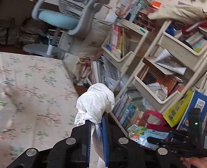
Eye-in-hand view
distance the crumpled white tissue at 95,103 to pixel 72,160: 6.1 cm
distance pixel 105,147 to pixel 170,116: 58.9 cm
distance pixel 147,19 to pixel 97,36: 41.5 cm
